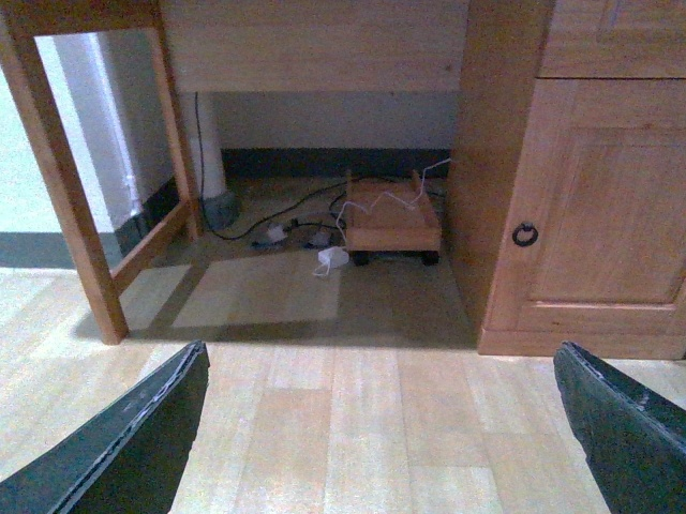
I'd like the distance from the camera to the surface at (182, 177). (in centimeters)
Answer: 122.3 cm
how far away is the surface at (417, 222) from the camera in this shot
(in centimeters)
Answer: 125.4 cm
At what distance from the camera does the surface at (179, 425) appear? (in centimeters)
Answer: 8.5 cm
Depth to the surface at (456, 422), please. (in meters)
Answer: 0.731 m
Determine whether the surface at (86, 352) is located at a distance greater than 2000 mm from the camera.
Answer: no
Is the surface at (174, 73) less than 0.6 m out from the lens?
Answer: no
